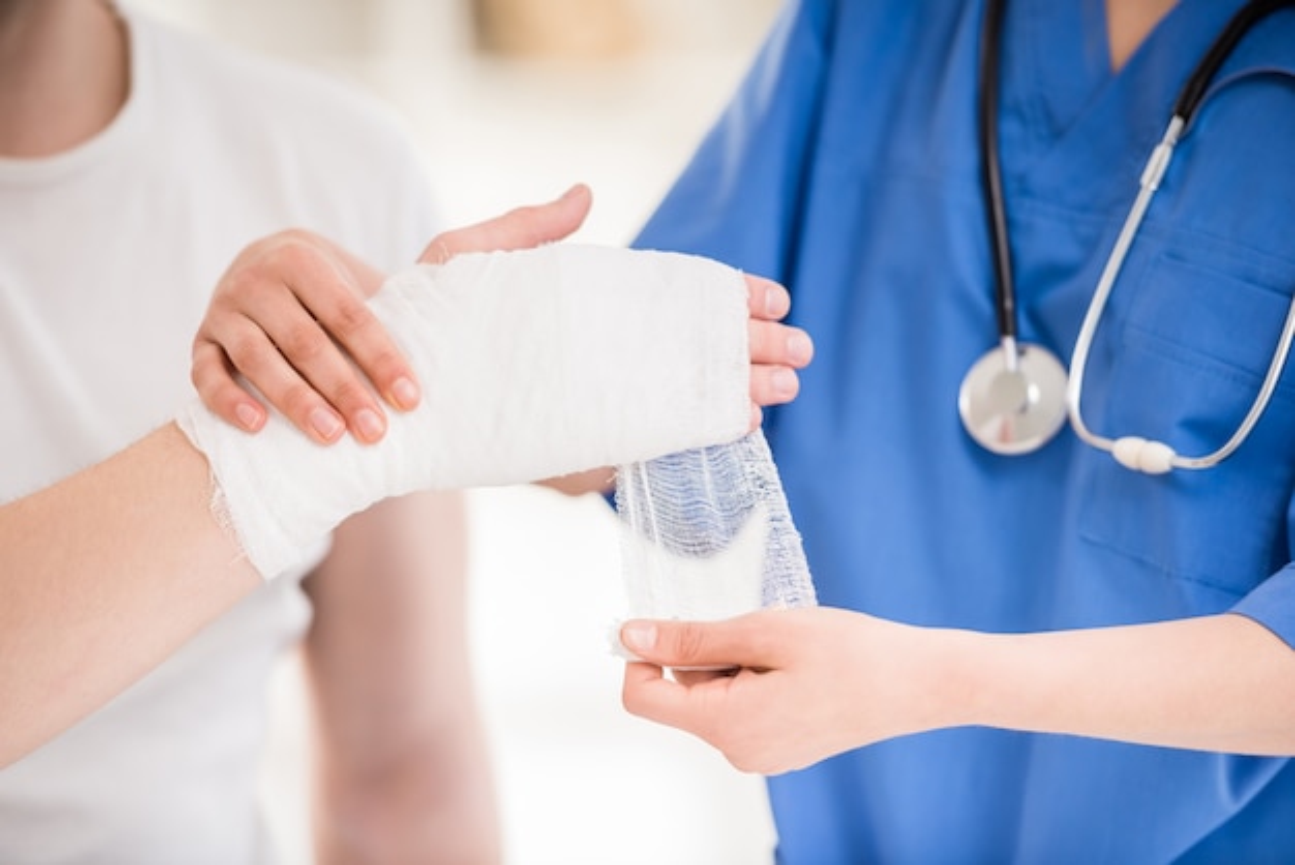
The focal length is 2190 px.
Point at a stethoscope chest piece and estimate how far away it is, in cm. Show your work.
Location: (1014, 398)
Edges: (979, 443), (1049, 352)
Span in pixels = √((1049 − 979)² + (443 − 352)²) = 115 px
True span ≈ 4.4 cm
Distance from the camera = focal length × true span ÷ span in pixels = 2190 × 4.4 ÷ 115 = 83.8 cm
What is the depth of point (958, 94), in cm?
87.8
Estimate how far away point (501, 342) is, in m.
0.782
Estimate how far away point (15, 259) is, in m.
0.893
